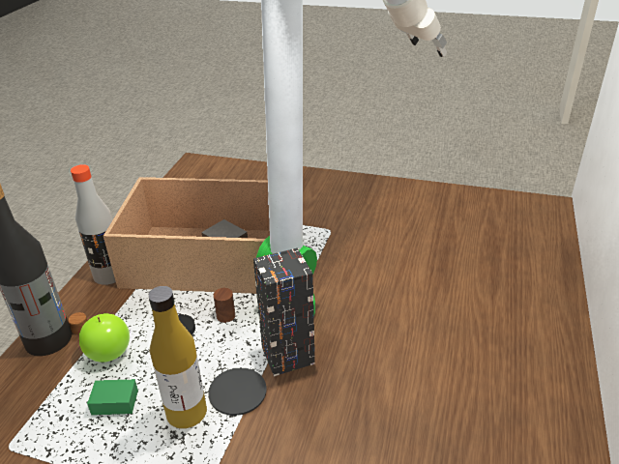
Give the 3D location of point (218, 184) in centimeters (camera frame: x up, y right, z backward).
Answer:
(9.5, -18.1, -119.4)

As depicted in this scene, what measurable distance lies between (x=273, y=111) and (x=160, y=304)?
0.297 meters

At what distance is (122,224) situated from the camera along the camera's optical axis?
1.112 metres

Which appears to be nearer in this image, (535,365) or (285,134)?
(285,134)

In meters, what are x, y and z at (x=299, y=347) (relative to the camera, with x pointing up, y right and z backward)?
(-0.177, -0.016, -0.922)

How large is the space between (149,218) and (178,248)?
238mm

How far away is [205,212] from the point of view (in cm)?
123.7

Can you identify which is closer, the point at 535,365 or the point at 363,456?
the point at 363,456

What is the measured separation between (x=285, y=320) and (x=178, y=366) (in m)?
0.170

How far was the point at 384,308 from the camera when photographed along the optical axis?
1058 millimetres

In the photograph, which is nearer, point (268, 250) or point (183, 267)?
point (268, 250)

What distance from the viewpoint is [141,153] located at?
3.095 metres

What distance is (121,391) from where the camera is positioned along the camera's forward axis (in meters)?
0.888

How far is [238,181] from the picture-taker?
1187 millimetres

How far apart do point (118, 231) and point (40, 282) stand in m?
0.204

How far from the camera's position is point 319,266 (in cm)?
115.8

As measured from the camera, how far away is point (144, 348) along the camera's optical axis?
99.3 cm
